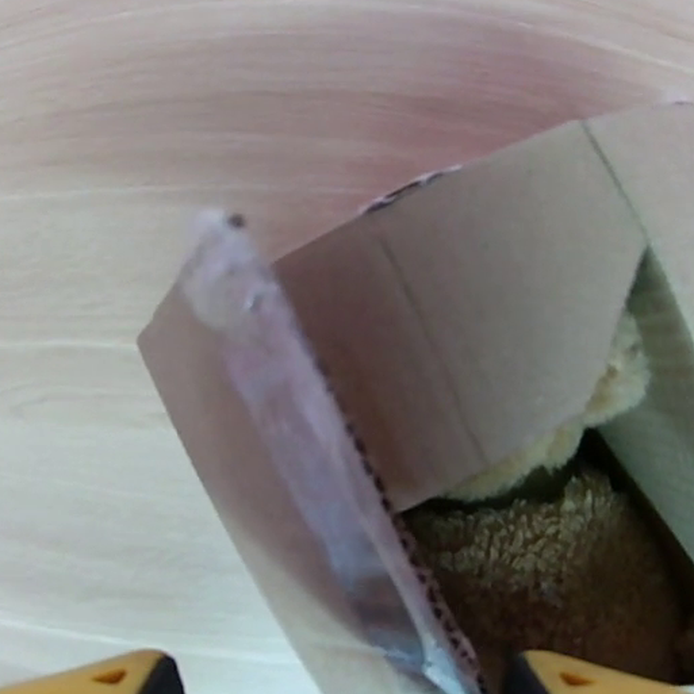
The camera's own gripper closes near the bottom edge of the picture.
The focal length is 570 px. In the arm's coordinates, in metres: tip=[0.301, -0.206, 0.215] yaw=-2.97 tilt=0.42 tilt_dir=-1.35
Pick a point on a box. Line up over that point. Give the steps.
Box: at (457, 309)
Going straight down, the gripper lands at: (346, 472)
Offset right in the image ≈ 0.024 m
Offset up in the image ≈ 0.068 m
Image right, in the arm's axes = (cos(yaw), sin(yaw)) = (cos(-2.97), sin(-2.97)) = (-0.985, -0.171)
Image up, in the arm's axes = (-sin(yaw), cos(yaw)) = (0.171, -0.985)
Move = offset right × image right + offset up × image up = 0.024 × (-0.985, -0.171) + 0.068 × (0.171, -0.985) = (-0.012, -0.071) m
Goal = tip + move = (0.301, -0.206) + (-0.012, -0.071) = (0.289, -0.277) m
Distance to move = √((-0.012)² + (-0.071)²) = 0.072 m
Lined up before moving (within 0.02 m)? 0.072 ≥ 0.02, so no
